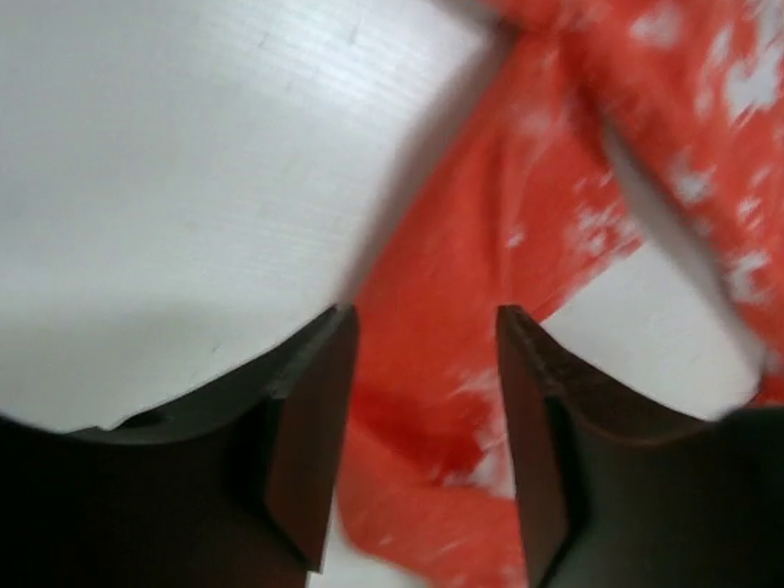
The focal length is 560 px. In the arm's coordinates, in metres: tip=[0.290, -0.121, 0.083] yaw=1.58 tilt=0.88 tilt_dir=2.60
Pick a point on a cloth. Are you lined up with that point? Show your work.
Cloth: at (661, 15)
Where the gripper would land if it went straight down: (316, 263)
Error right in the image: about 0.167 m
Error up in the image: about 0.107 m
Image right, in the arm's axes = (cos(yaw), sin(yaw)) = (cos(1.58), sin(1.58)) = (-0.009, 1.000)
Image up, in the arm's axes = (-sin(yaw), cos(yaw)) = (-1.000, -0.009)
Move = error right * image right + error up * image up = 0.167 * (-0.009, 1.000) + 0.107 * (-1.000, -0.009) = (-0.109, 0.166) m
Goal = tip + move = (0.290, -0.121) + (-0.109, 0.166) = (0.181, 0.045) m
Length of the move = sqrt((-0.109)^2 + 0.166^2) = 0.199 m
Lined up (within 0.02 m)? 0.199 >= 0.02, so no
